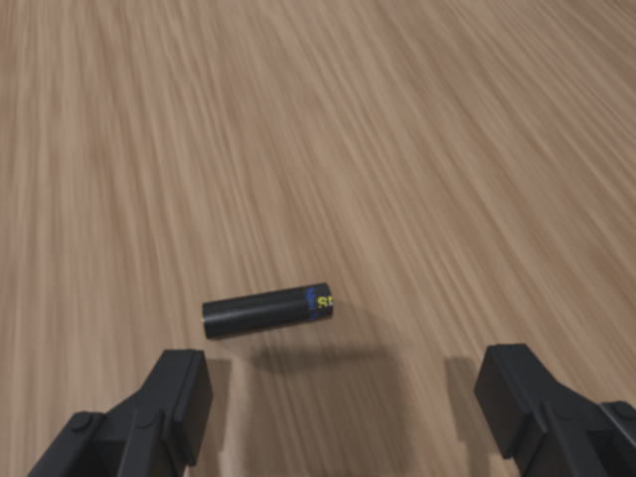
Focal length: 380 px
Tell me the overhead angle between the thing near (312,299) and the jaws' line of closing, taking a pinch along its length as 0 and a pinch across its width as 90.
12 degrees.
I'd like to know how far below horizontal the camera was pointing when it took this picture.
59 degrees.
